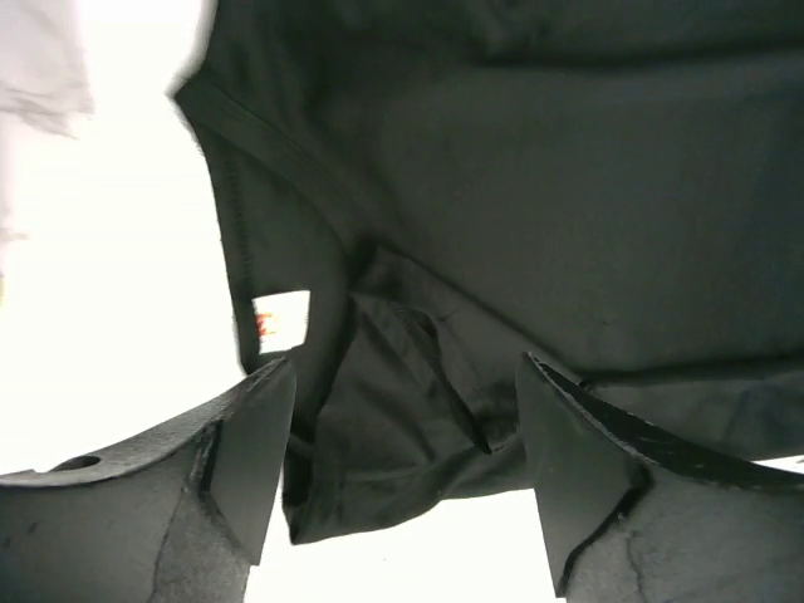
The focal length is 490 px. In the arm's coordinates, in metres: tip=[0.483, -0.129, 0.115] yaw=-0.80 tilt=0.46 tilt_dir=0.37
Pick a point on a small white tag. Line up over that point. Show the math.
Small white tag: at (280, 313)
Going straight down, the gripper lands at: (367, 254)
Error right in the image: about -0.044 m
Error up in the image: about -0.028 m
Image right, in the arm's axes = (cos(yaw), sin(yaw)) = (cos(-0.80), sin(-0.80)) = (0.697, -0.717)
Image up, in the arm's axes = (-sin(yaw), cos(yaw)) = (0.717, 0.697)
Move = error right * image right + error up * image up = -0.044 * (0.697, -0.717) + (-0.028) * (0.717, 0.697) = (-0.051, 0.012) m
New position = tip + move = (0.483, -0.129) + (-0.051, 0.012) = (0.432, -0.117) m
Length of the move = sqrt((-0.051)^2 + 0.012^2) = 0.052 m
Lined up to begin with (within 0.02 m)? 0.052 >= 0.02, so no
